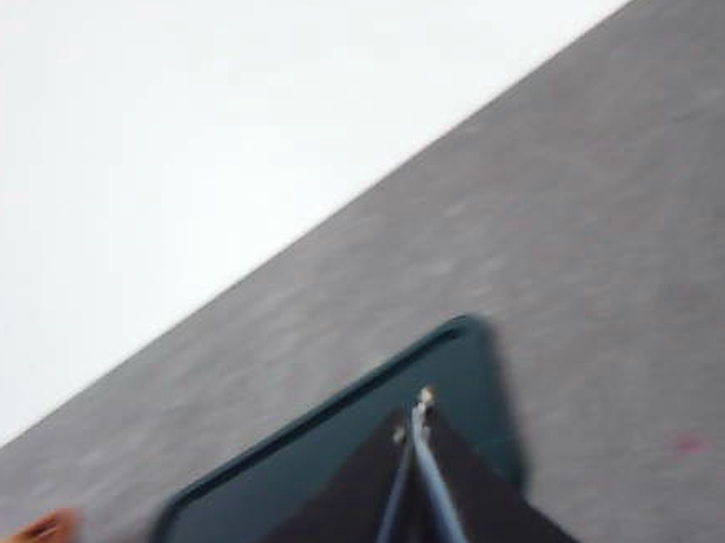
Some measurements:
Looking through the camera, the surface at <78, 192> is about 84 centimeters away.
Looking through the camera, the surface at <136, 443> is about 69 centimeters away.
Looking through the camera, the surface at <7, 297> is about 91 centimeters away.
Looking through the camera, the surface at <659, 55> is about 57 centimeters away.
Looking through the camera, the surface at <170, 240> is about 86 centimeters away.
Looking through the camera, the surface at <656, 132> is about 48 centimeters away.
